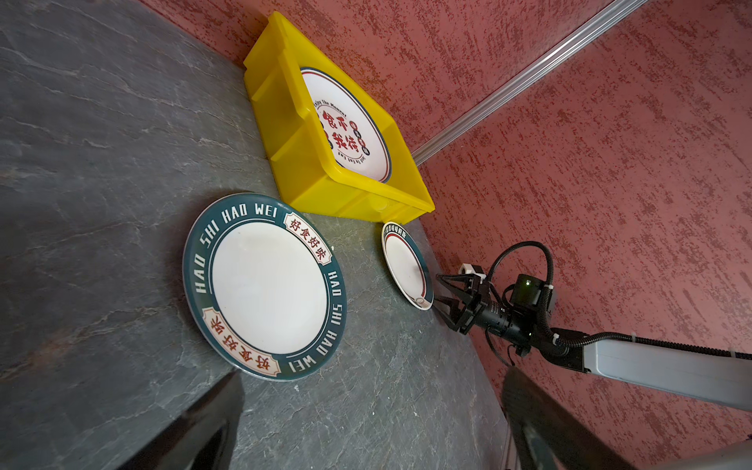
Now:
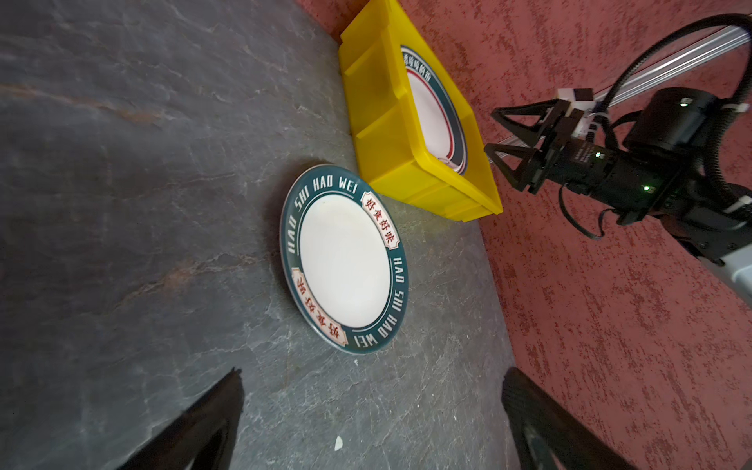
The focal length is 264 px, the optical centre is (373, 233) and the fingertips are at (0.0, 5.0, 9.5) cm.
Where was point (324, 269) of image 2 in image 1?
[245, 301]
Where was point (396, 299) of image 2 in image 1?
[334, 313]
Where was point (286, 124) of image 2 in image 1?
[185, 160]
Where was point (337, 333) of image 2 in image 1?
[266, 364]
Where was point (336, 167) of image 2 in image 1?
[250, 194]
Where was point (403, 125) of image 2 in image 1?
[311, 143]
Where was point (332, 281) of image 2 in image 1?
[257, 312]
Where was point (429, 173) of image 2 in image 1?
[347, 185]
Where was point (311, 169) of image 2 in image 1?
[217, 202]
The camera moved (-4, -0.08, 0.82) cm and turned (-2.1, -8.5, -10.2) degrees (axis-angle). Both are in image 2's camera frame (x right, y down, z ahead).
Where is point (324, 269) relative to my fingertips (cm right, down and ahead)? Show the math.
Same point in image 1: (245, 301)
Lens distortion: small
Corrected for the turn = (245, 301) rotated by (2.1, 8.5, 10.2) degrees = (283, 268)
Disparity in x = 283 - 324 = -41 px
Pixels from centre = 283 - 373 = -90 px
Depth = (focal length * move right - pixels from centre * move ahead) / disparity = (264 * (-4) - (-90) * 0.82) / (-41) = (-1056 - (-73.8)) / (-41) = -982.2 / (-41) = 24.0 cm
Right of the camera ≈ -4.5 cm
Down from the camera ≈ 3.1 cm
Offset = (right, down, depth) - fingertips = (-4.5, 3.1, 24.0) - (0.0, 5.0, 9.5) = (-4.5, -1.9, 14.5) cm
If I closed now, would that point be between the fingertips? no
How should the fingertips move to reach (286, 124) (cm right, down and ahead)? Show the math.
Same point in image 1: (185, 160)
Lens distortion: small
Corrected for the turn = (185, 160) rotated by (2.1, 8.5, 10.2) degrees = (252, 129)
Disparity in x = 252 - 286 = -34 px
Pixels from centre = 252 - 373 = -121 px
Depth = (focal length * move right - pixels from centre * move ahead) / disparity = (264 * (-4) - (-121) * 0.82) / (-34) = (-1056 - (-99.22)) / (-34) = -956.78 / (-34) = 28.1 cm
Right of the camera ≈ -9.3 cm
Down from the camera ≈ -10.8 cm
Offset = (right, down, depth) - fingertips = (-9.3, -10.8, 28.1) - (0.0, 5.0, 9.5) = (-9.3, -15.8, 18.6) cm
If I closed now, would that point be between the fingertips? no
